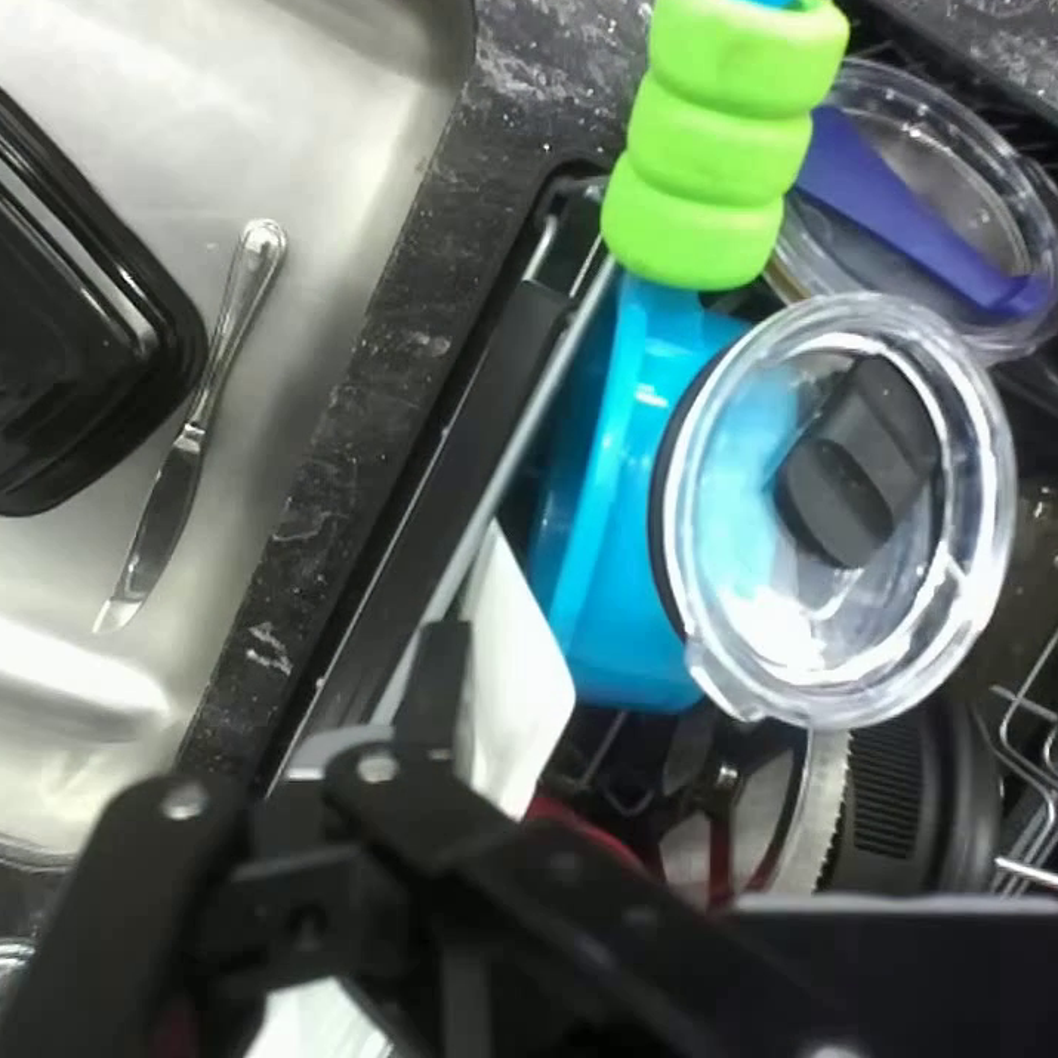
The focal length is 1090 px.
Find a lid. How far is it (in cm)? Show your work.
Location: (833, 483)
Edges: (804, 725), (861, 293)
Apparent span = sqrt((861 - 804)^2 + (725 - 293)^2) = 436 px
Actual span: about 8.9 cm
Distance = focal length * actual span / apparent span = 1090 * 8.9 / 436 = 22.2 cm
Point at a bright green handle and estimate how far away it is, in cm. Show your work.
Location: (742, 56)
Edges: (633, 112), (803, 155)
Apparent span = sqrt((803 - 633)^2 + (155 - 112)^2) = 175 px
Actual span: about 3.4 cm
Distance = focal length * actual span / apparent span = 1090 * 3.4 / 175 = 21.2 cm
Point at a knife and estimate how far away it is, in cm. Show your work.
Location: (261, 241)
Edges: (119, 628), (272, 222)
Apparent span = sqrt((272 - 119)^2 + (628 - 222)^2) = 434 px
Actual span: about 22.8 cm
Distance = focal length * actual span / apparent span = 1090 * 22.8 / 434 = 57.3 cm
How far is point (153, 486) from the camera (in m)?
0.556
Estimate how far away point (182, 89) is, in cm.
49.5
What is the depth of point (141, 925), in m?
0.090
